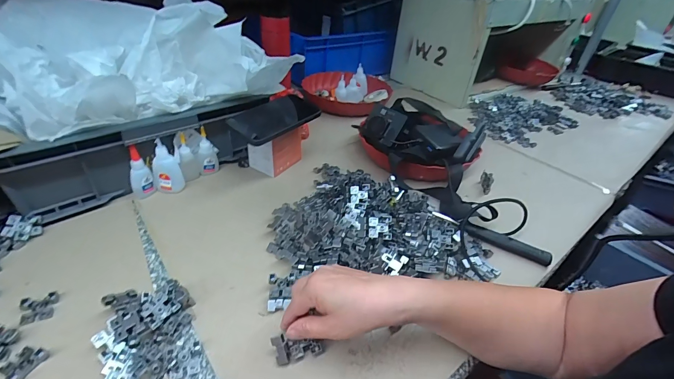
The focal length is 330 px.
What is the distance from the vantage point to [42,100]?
1.350 ft

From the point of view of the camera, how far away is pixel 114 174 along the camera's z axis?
0.51 metres

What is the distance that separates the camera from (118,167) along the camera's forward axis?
1.650 ft

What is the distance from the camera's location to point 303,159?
66.3 centimetres

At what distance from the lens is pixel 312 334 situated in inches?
12.52

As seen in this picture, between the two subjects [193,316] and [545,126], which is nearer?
[193,316]

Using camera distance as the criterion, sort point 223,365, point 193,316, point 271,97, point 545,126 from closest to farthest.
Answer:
point 223,365 < point 193,316 < point 271,97 < point 545,126

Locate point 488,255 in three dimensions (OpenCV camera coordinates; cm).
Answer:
(22.2, 9.6, 47.6)

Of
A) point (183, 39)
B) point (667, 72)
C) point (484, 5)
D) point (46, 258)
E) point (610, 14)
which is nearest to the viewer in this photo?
point (46, 258)

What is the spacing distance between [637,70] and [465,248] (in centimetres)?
140.1

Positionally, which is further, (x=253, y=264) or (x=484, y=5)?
(x=484, y=5)

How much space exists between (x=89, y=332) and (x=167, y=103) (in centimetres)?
32.2

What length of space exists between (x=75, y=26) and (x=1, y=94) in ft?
0.58

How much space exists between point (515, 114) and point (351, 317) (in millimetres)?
855

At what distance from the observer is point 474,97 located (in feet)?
3.31

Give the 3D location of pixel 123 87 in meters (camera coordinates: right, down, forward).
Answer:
(-0.311, -0.148, 0.473)

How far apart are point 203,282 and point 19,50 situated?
41.5cm

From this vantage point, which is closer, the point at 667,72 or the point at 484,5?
the point at 484,5

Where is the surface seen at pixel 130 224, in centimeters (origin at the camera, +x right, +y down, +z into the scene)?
(-31.2, 5.2, 49.1)

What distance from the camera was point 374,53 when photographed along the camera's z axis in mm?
1147

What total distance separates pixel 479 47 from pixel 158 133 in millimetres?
835

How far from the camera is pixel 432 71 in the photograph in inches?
40.21

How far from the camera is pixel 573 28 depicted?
49.27 inches
